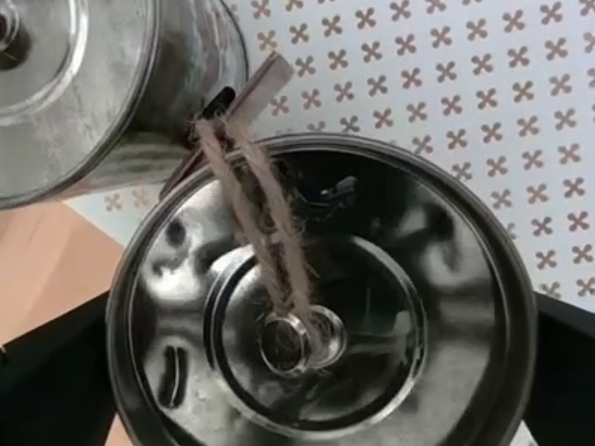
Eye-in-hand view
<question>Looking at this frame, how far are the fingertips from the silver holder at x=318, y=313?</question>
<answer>3.2 centimetres</answer>
